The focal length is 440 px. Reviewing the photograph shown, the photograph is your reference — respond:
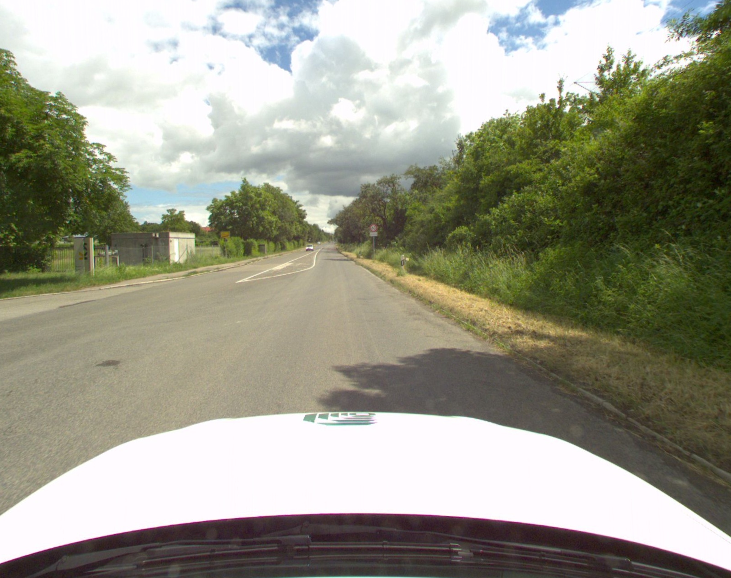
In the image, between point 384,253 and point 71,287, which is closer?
point 71,287

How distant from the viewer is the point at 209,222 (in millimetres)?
55596

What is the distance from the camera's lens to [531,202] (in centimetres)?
1493

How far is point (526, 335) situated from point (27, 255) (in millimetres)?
35034

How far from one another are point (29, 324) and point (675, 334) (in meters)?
11.9

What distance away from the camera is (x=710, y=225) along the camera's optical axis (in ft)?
26.1

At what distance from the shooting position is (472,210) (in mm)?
22400

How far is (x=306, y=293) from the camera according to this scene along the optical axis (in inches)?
551

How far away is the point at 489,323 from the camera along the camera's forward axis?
7942 millimetres

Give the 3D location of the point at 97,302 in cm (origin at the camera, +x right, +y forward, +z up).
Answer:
(-797, 1267, -41)

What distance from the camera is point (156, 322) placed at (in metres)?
8.91

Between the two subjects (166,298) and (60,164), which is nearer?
(166,298)

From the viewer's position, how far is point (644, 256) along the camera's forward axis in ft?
29.1

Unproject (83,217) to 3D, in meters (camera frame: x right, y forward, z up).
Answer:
(-12.19, 18.04, 3.01)

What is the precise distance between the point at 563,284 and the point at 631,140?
4.61 meters

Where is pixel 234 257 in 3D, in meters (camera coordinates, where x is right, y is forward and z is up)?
(-14.74, 48.25, 3.55)

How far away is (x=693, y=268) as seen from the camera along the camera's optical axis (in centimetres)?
749

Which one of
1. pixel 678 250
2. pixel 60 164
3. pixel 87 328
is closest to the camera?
pixel 678 250

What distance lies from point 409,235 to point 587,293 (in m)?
29.6

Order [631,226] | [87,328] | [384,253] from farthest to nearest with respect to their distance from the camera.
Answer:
[384,253] → [631,226] → [87,328]

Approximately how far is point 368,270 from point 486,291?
14470mm

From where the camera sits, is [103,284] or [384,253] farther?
[384,253]

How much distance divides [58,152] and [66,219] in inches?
121
